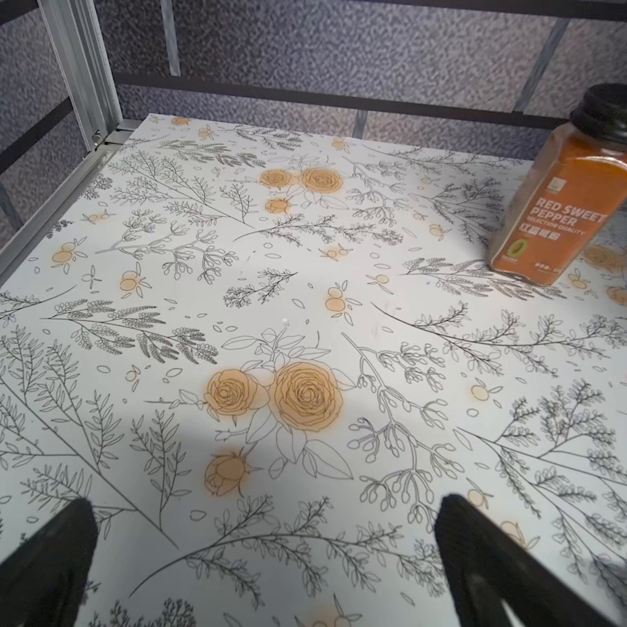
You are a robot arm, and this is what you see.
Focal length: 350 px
Operator: how much further does the gripper need to advance to be level with the white flower-print table cover @ (255, 360)
(a) 4.3 in (b) 2.9 in
Robot: a
Operator: Need the left-right offset of the spice jar @ (589, 166) wrt the fingertips.
(a) right by 6.9 in (b) left by 6.9 in
Robot: a
Operator: Question for the scene: gripper goes 3 in ahead in its facing direction — is the spice jar @ (589, 166) still beyond it?
(a) No (b) Yes
Robot: b
Operator: How far is the spice jar @ (589, 166) displaced vertically from the end effector's aim, in the end effector frame?
(a) down by 2.7 in (b) up by 2.7 in
Robot: b
